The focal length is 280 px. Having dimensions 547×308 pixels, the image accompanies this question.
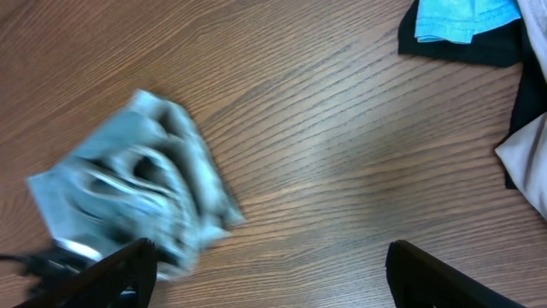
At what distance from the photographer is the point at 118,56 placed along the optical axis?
0.36 m

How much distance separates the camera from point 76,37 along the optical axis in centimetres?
38.3

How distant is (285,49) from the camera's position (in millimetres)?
297

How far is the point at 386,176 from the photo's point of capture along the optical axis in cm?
27.9

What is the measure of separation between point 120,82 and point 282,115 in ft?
0.75

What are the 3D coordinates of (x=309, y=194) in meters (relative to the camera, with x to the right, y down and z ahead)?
(0.043, 0.046, 0.305)

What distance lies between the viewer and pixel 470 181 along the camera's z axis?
0.26 metres

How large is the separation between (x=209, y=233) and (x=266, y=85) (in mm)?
186

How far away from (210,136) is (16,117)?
348mm

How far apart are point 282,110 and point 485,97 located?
0.620 ft

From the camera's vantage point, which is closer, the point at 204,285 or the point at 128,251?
the point at 128,251

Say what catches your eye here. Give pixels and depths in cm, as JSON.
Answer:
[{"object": "bright blue garment", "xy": [461, 18], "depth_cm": 22.5}, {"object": "shorts", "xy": [138, 188], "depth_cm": 32.5}]

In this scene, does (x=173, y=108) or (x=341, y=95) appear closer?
(x=341, y=95)

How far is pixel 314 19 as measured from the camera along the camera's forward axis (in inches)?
11.20

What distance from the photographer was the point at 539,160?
208 millimetres

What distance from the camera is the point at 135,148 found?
32.5cm

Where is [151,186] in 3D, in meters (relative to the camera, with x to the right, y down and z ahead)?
(-0.140, 0.039, 0.325)

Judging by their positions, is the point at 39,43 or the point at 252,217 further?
the point at 39,43
